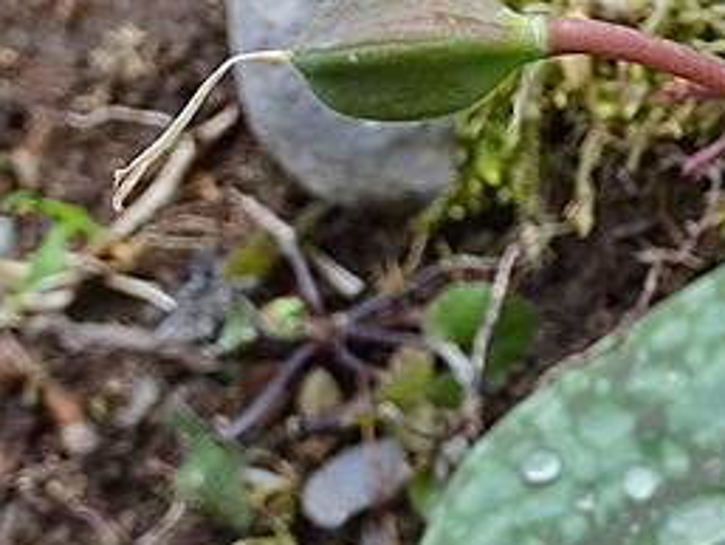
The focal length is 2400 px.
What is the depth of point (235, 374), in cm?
34.6
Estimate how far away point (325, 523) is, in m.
0.330
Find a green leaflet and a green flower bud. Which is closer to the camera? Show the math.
Green leaflet: at (720, 456), depth ≈ 28.9 cm
Green flower bud: at (413, 46), depth ≈ 22.6 cm
Compare the depths: 22.6 < 28.9
Answer: green flower bud
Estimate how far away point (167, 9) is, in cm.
37.9
